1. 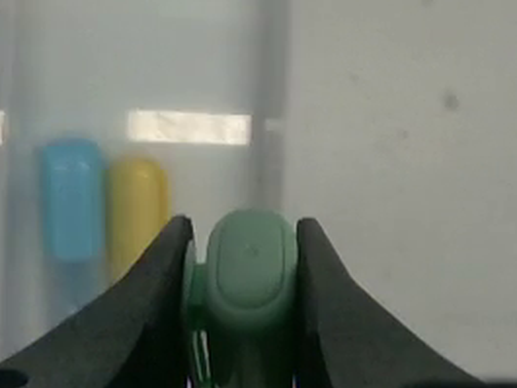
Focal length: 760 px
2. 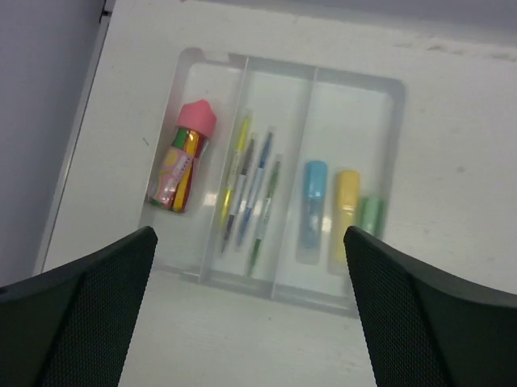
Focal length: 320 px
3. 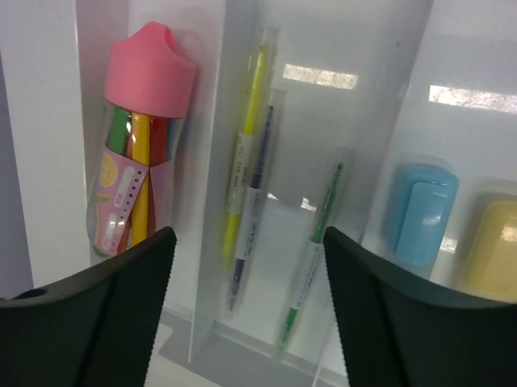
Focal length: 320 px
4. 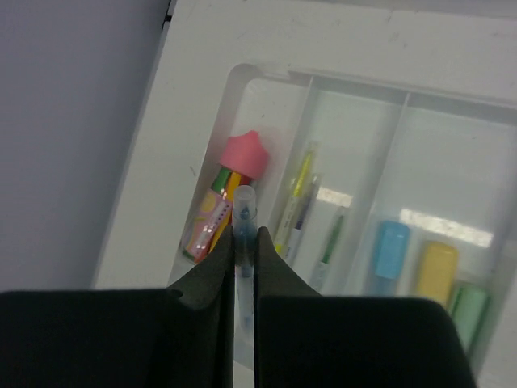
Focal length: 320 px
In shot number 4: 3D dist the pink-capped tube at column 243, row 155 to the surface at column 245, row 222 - 0.154 meters
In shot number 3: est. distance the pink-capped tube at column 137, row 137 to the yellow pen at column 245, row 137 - 0.056 meters
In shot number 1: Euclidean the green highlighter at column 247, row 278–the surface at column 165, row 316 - 0.015 meters
